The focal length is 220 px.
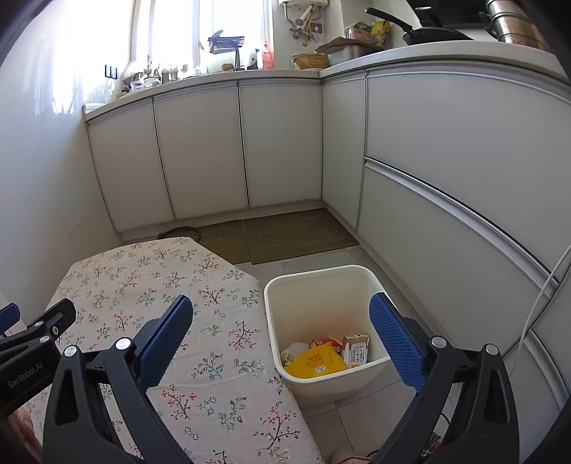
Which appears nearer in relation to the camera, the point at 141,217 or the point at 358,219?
the point at 358,219

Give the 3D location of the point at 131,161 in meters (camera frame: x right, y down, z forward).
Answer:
(-0.728, -0.360, 0.842)

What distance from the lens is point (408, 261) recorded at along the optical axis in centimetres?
57.7

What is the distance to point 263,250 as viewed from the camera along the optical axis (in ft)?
3.12

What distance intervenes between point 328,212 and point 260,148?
0.52m

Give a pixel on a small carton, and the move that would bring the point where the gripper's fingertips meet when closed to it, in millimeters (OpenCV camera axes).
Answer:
(355, 348), offset (156, 202, 277)

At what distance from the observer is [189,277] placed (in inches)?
17.33

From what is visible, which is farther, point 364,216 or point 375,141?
point 364,216

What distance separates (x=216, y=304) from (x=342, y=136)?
0.80 metres

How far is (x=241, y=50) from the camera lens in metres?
0.99

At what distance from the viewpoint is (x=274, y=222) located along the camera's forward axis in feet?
3.78

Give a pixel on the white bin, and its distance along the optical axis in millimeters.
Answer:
[321, 282], 443 millimeters

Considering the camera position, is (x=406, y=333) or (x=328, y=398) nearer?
(x=406, y=333)

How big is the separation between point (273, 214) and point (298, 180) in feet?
0.77

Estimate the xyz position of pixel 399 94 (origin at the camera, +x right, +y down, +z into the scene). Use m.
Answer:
(0.330, -0.393, 0.453)

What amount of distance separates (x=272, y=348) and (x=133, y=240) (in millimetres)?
1152

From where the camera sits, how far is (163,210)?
1019 mm

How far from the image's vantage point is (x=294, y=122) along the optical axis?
3.124 feet

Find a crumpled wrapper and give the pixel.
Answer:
[296,351]

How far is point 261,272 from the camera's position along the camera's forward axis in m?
0.83

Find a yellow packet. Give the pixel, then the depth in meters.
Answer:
(316, 362), 0.383 meters
